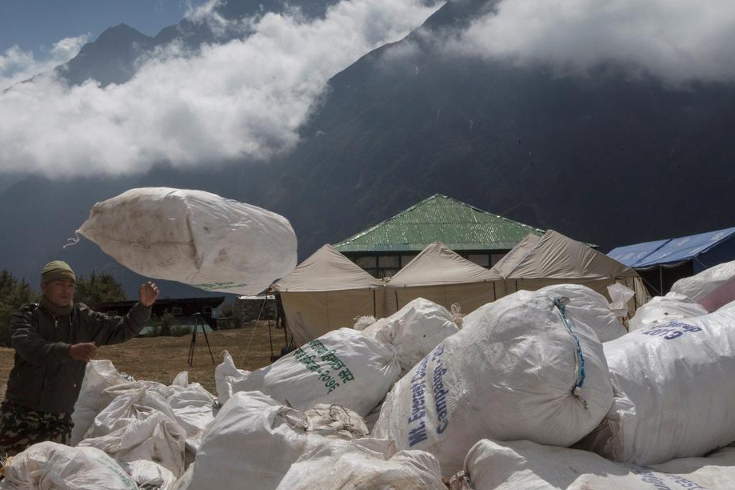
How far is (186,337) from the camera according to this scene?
19.6 metres

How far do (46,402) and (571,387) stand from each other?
7.93 ft

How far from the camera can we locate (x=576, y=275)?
14292mm

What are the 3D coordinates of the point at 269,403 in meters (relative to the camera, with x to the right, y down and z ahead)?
(-0.34, 0.53, 2.49)

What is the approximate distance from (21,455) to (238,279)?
4.39 feet

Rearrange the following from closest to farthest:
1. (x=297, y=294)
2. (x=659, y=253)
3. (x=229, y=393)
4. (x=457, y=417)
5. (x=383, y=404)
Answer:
(x=457, y=417), (x=383, y=404), (x=229, y=393), (x=297, y=294), (x=659, y=253)

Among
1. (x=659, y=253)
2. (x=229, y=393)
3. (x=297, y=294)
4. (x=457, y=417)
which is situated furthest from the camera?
(x=659, y=253)

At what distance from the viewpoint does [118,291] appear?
33.0m

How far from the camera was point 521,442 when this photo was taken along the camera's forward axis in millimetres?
2415

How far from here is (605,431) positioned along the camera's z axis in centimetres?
258

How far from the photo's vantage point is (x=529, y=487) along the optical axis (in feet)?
6.75

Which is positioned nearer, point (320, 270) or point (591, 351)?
point (591, 351)

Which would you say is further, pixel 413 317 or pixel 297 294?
pixel 297 294

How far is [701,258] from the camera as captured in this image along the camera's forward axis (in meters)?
20.2

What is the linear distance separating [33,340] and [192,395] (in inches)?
44.1

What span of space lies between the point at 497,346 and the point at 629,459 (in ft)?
1.82

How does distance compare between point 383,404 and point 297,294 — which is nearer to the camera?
point 383,404

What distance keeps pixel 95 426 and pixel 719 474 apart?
2.65 m

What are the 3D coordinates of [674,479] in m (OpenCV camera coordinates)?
(0.82, 0.64, 2.25)

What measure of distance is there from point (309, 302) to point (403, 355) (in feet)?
31.3

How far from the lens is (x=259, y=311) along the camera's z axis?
92.3 feet

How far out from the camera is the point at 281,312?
15.3m

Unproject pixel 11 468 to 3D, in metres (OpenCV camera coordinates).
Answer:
(-1.16, 0.73, 2.29)
